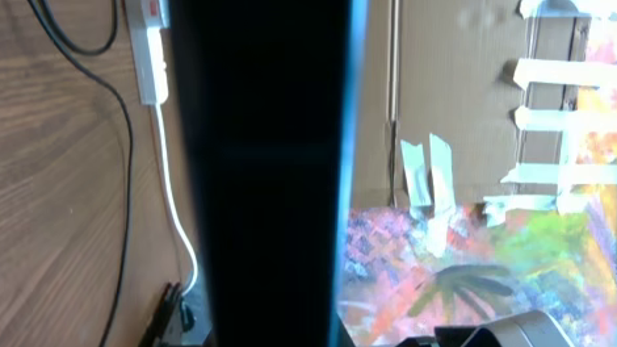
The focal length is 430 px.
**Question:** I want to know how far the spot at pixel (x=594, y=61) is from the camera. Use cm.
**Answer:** The spot at pixel (x=594, y=61) sits about 98.7 cm away.

